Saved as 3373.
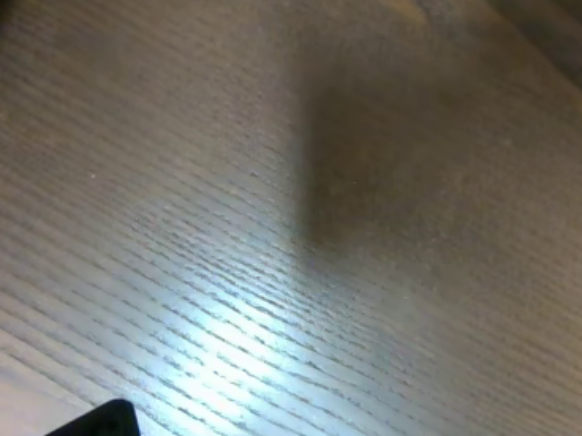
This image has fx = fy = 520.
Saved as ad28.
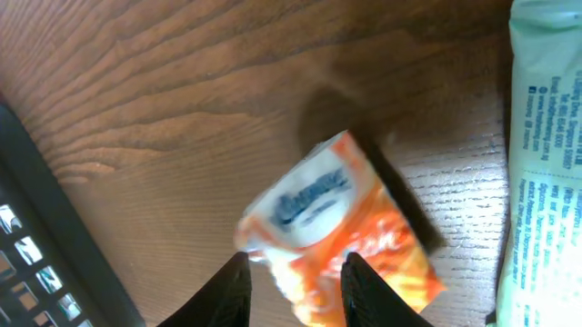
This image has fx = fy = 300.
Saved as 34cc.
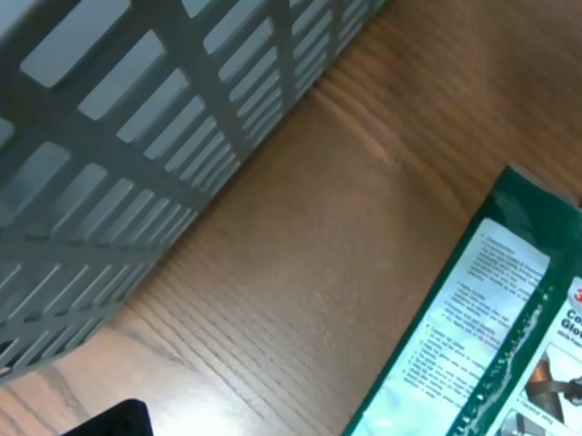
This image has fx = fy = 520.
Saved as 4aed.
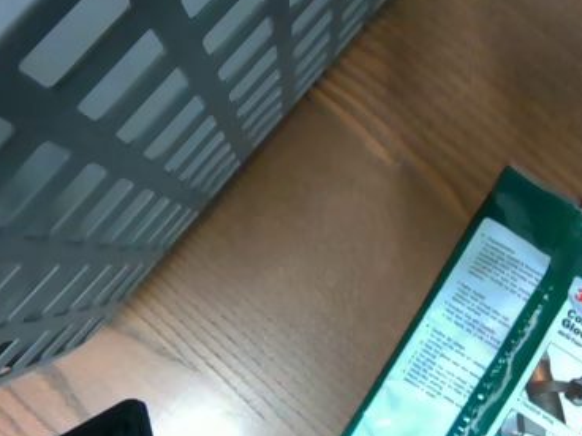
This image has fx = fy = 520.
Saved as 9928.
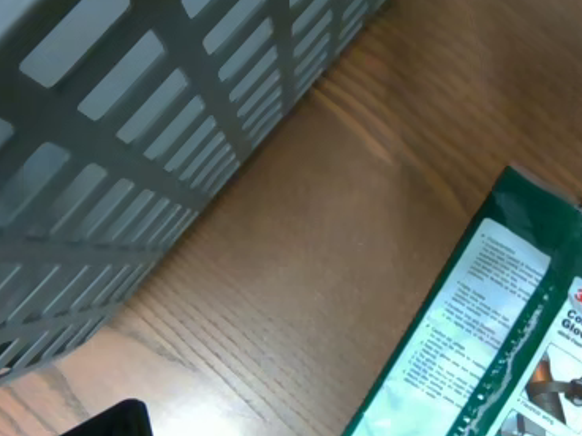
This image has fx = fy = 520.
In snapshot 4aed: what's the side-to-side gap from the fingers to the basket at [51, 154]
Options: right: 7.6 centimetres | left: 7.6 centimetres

left: 7.6 centimetres

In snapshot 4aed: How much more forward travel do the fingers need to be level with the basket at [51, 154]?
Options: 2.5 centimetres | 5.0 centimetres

5.0 centimetres

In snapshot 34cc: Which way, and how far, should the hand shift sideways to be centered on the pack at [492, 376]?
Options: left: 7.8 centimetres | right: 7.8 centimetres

right: 7.8 centimetres

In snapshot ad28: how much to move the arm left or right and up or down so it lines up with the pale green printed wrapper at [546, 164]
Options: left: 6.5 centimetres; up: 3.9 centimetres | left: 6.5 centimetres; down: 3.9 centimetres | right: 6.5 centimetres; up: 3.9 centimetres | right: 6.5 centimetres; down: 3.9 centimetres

right: 6.5 centimetres; up: 3.9 centimetres

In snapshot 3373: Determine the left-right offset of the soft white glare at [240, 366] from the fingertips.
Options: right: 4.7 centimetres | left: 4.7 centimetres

left: 4.7 centimetres

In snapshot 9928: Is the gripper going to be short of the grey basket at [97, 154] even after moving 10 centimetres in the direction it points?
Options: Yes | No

No

